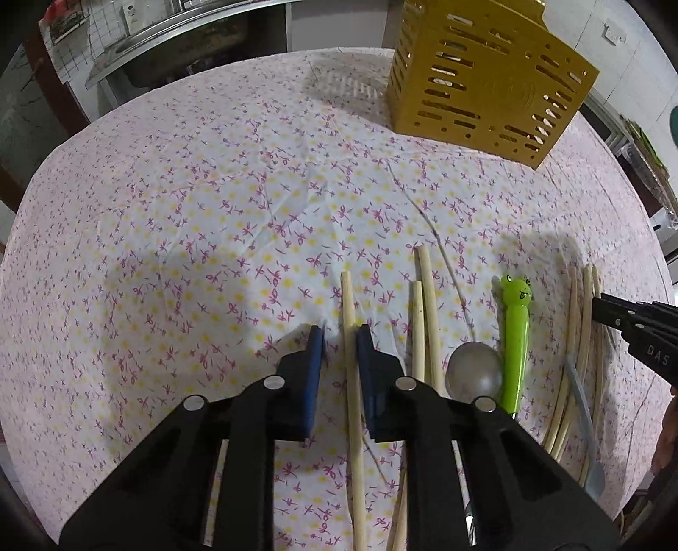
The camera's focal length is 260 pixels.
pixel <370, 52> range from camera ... 24.4 cm.
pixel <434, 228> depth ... 15.0 cm.
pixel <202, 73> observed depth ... 22.1 cm.
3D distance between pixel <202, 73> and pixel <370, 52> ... 21.2 cm.
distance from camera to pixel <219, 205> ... 14.6 cm.
